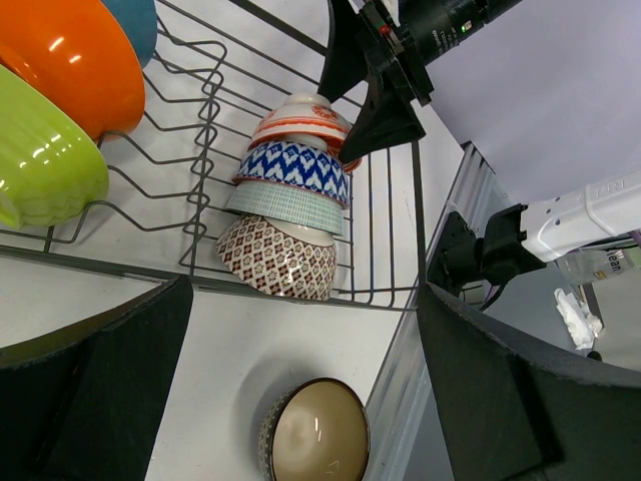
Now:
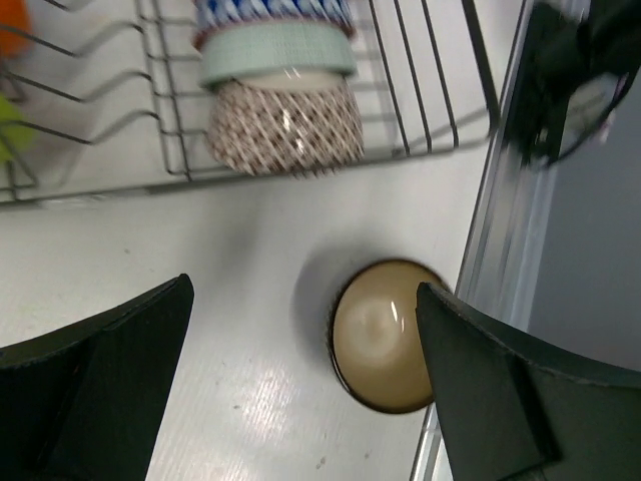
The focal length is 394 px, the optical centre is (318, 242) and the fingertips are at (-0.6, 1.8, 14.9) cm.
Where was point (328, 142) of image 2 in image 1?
[305, 281]
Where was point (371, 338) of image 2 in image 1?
[291, 443]
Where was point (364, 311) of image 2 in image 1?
[291, 417]
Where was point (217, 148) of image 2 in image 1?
[226, 253]
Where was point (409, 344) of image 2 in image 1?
[321, 454]
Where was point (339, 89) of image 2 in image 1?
[327, 248]
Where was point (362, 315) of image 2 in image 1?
[289, 420]
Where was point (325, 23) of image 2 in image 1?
[331, 201]
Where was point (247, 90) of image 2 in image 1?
[265, 225]
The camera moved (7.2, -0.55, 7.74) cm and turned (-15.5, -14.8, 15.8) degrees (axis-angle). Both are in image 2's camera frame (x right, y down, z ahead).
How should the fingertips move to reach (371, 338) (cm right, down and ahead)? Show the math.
Same point in image 1: (291, 443)
Lens distortion: small
Corrected for the turn = (291, 443) rotated by (15.5, 14.8, -15.8) degrees = (430, 313)
Parallax in x = 430 − 371 = 59 px
Pixels from centre = 430 − 318 = 112 px
Depth = (focal length × move right − pixels from centre × move ahead) ÷ parallax = (394 × 7.2 − 112 × 7.74) ÷ 59 = (2836.8 − 866.88) ÷ 59 = 1969.92 ÷ 59 = 33.4 cm
Right of the camera = (x − centre x) × depth ÷ focal length = (371 − 318) × 33.4 ÷ 394 = 4.5 cm
Down from the camera = (y − centre y) × depth ÷ focal length = (338 − 242) × 33.4 ÷ 394 = 8.1 cm
From the fingertips = (right, down, depth) − fingertips = (4.5, 8.1, 33.4) − (-0.6, 1.8, 14.9) = (5.1, 6.3, 18.5) cm
Between the fingers? no
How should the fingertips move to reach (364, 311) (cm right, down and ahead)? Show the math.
Same point in image 1: (291, 417)
Lens distortion: small
Corrected for the turn = (291, 417) rotated by (15.5, 14.8, -15.8) degrees = (424, 291)
Parallax in x = 424 − 364 = 60 px
Pixels from centre = 424 − 318 = 106 px
Depth = (focal length × move right − pixels from centre × move ahead) ÷ parallax = (394 × 7.2 − 106 × 7.74) ÷ 60 = (2836.8 − 820.44) ÷ 60 = 2016.36 ÷ 60 = 33.6 cm
Right of the camera = (x − centre x) × depth ÷ focal length = (364 − 318) × 33.6 ÷ 394 = 3.9 cm
Down from the camera = (y − centre y) × depth ÷ focal length = (311 − 242) × 33.6 ÷ 394 = 5.9 cm
From the fingertips = (right, down, depth) − fingertips = (3.9, 5.9, 33.6) − (-0.6, 1.8, 14.9) = (4.5, 4.1, 18.7) cm
Between the fingers? no
